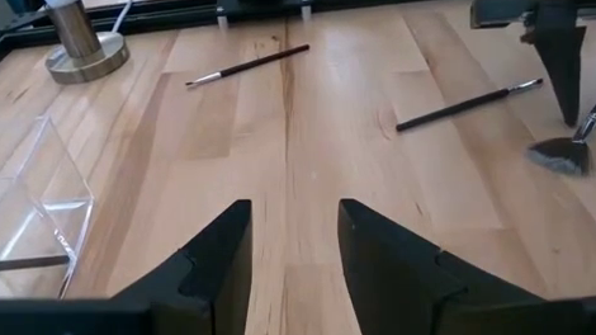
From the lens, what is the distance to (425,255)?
0.247 ft

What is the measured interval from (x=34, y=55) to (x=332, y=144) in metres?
0.438

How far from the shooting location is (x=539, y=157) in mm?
301

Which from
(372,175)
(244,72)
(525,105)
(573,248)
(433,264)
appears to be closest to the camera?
(433,264)

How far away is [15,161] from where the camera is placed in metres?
0.344

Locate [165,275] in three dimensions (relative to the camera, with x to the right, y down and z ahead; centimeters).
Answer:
(-2.1, 1.7, 6.5)

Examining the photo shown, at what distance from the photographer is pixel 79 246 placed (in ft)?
0.884

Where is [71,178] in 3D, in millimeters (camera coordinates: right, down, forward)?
(-186, 9, 321)

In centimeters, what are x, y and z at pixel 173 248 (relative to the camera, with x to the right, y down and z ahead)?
(-8.2, 5.3, 26.5)

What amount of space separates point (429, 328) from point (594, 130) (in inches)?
12.83

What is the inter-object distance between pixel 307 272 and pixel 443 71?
247 millimetres

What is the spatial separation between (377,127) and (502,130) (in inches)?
3.65

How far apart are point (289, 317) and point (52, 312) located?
20.6 centimetres

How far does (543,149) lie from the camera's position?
1.004 feet

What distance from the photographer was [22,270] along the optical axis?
255mm

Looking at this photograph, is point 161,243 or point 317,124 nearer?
point 161,243

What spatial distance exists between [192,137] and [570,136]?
0.957 ft

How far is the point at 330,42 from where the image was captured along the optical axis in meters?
0.453

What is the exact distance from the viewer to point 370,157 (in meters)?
0.313

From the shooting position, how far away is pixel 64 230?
0.282 metres

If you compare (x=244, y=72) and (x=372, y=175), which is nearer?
(x=372, y=175)

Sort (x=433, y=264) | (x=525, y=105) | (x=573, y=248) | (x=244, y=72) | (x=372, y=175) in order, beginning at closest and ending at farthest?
(x=433, y=264) < (x=573, y=248) < (x=372, y=175) < (x=525, y=105) < (x=244, y=72)

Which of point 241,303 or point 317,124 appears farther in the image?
point 317,124
